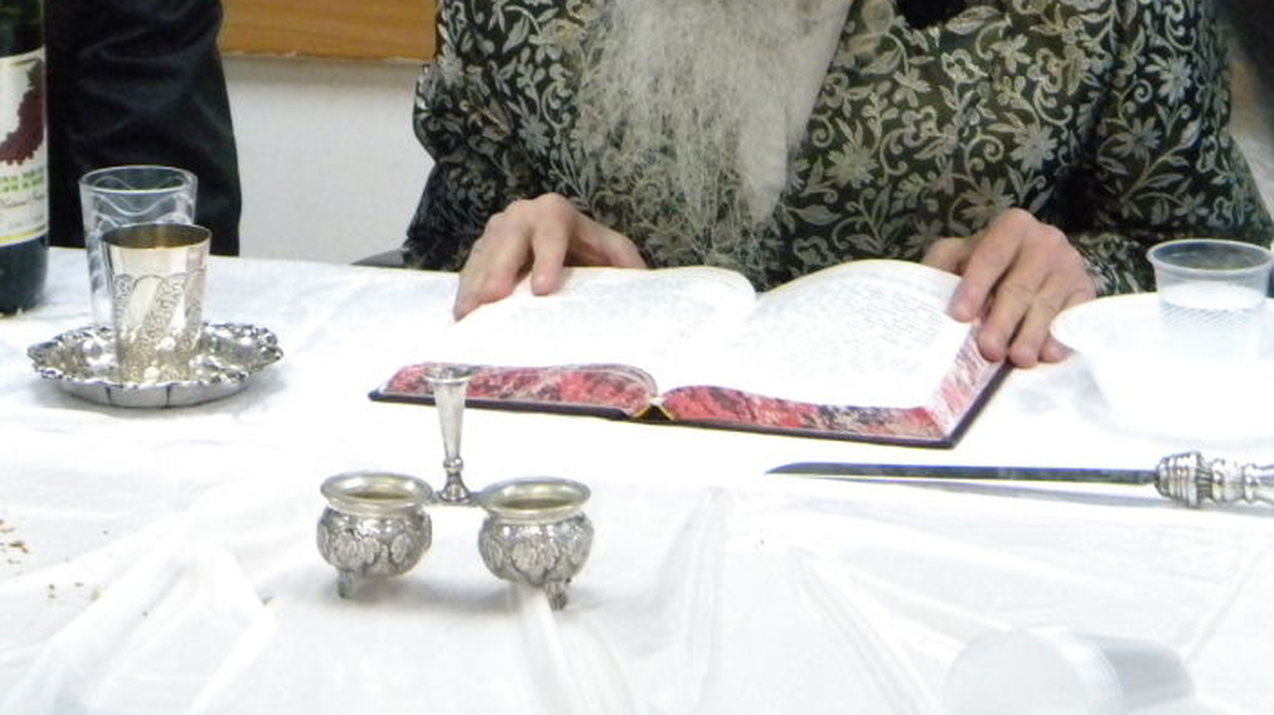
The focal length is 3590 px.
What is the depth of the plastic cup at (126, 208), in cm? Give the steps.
Opposite edges: (107, 168), (107, 328)
Actual size ≈ 9.1 cm
Size in pixels = 328 - 168 = 160 px
Depth = focal length · actual size / size in pixels = 3590 · 9.1 / 160 = 204.2 cm
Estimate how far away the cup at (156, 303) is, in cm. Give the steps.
Opposite edges: (157, 222), (171, 382)
Actual size ≈ 8.5 cm
Size in pixels = √((171 - 157)² + (382 - 222)²) = 161 px
Depth = focal length · actual size / size in pixels = 3590 · 8.5 / 161 = 189.5 cm
